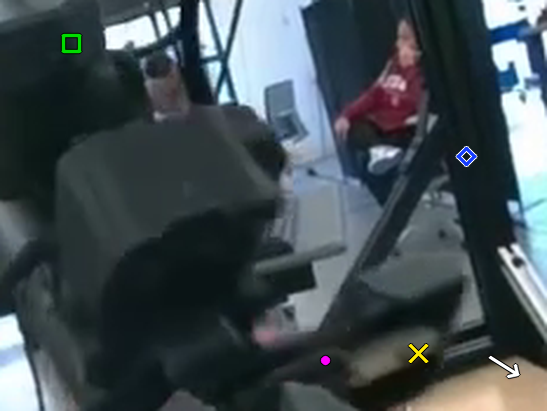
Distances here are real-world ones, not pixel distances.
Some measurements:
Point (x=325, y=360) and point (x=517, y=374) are 523 mm apart.
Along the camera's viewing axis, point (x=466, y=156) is 724 mm out.
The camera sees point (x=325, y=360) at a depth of 238 mm.
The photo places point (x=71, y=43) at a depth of 223 mm.
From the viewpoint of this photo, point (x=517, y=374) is 709 mm away.
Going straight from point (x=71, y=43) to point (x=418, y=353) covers 148 mm.
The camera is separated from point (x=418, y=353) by 257 mm.
